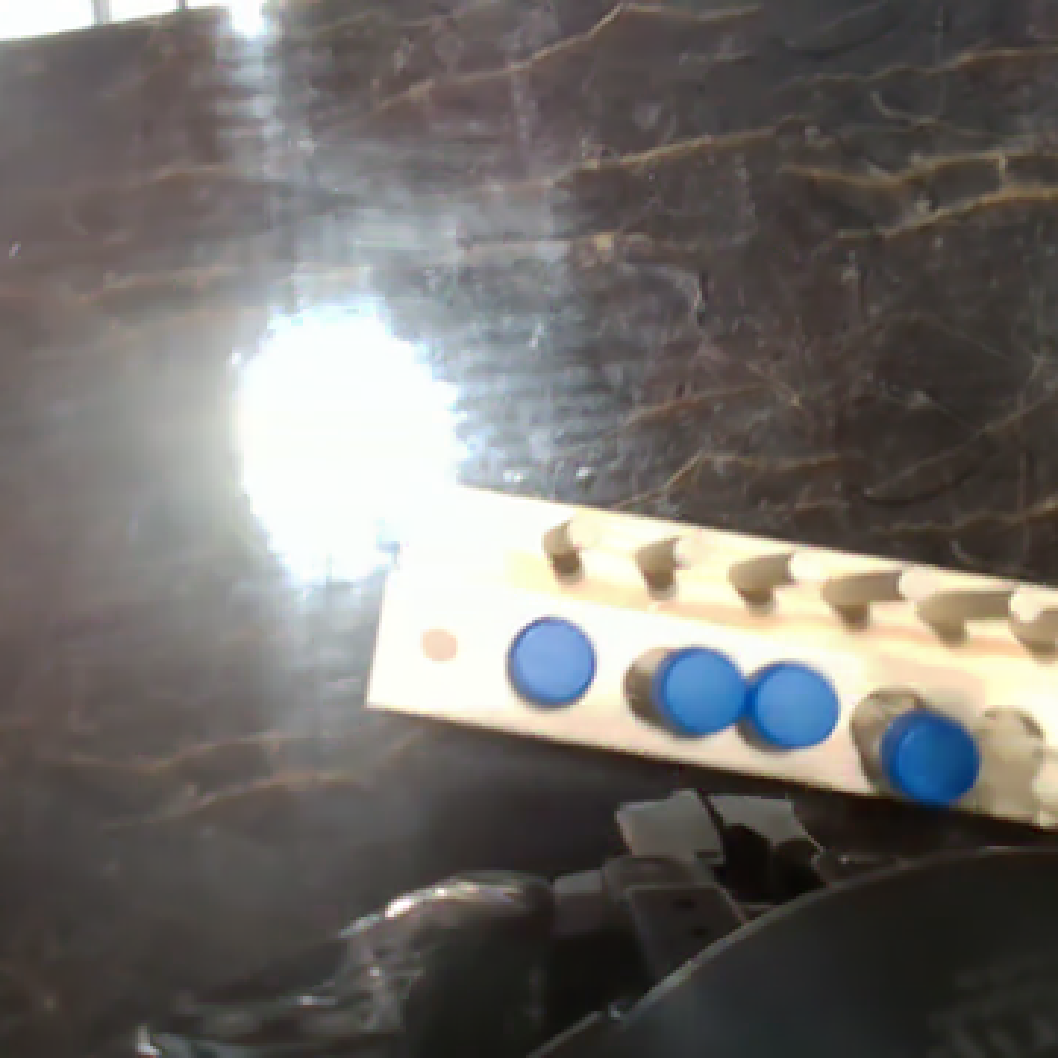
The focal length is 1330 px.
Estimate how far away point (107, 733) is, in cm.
40.9
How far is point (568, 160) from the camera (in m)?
0.422
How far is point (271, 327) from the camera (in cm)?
41.6
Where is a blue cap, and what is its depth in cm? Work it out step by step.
Location: (551, 650)
Endpoints: (552, 618), (552, 706)
Apparent size = 706 − 618 = 88 px
Real size ≈ 2.0 cm
Distance = focal length × real size / apparent size = 1330 × 2.0 / 88 = 30.2 cm
